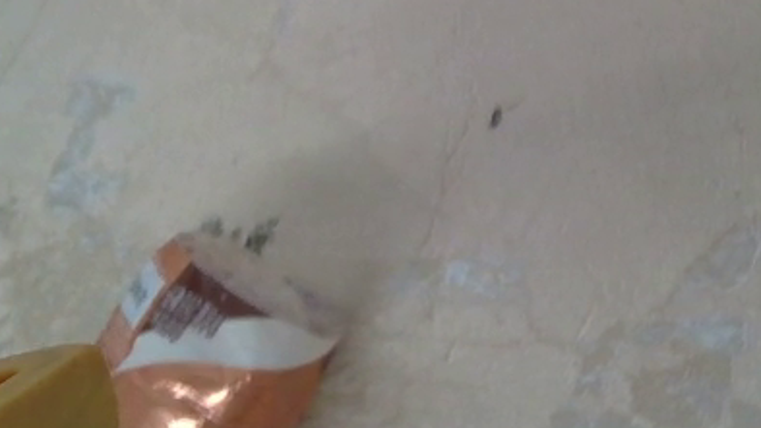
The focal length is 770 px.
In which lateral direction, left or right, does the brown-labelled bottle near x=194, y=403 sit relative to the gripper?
Left
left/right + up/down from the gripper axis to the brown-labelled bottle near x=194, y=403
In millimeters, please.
Left: 71 millimeters, down: 71 millimeters
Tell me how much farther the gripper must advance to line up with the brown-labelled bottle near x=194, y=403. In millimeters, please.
60 millimeters
